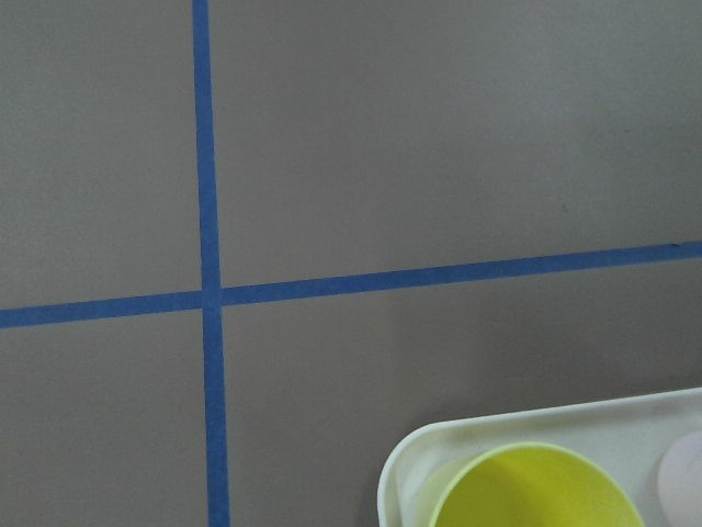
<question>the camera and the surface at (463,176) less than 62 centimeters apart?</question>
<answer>yes</answer>
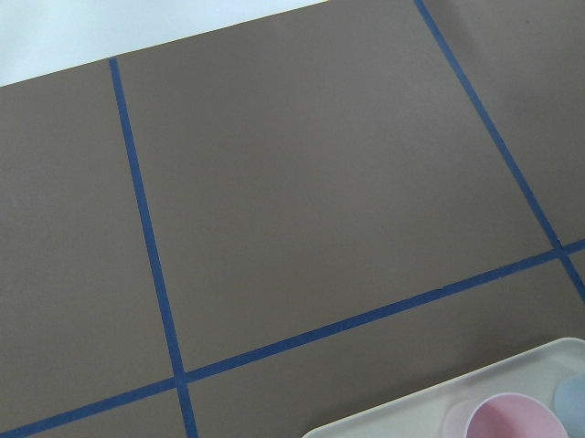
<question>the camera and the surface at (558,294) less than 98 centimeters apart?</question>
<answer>yes</answer>
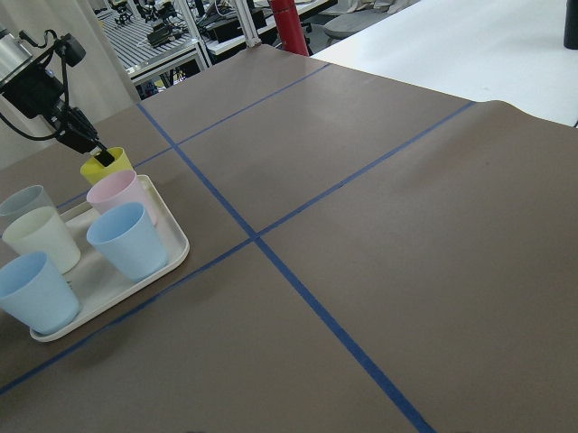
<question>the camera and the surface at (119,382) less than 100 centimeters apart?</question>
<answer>yes</answer>
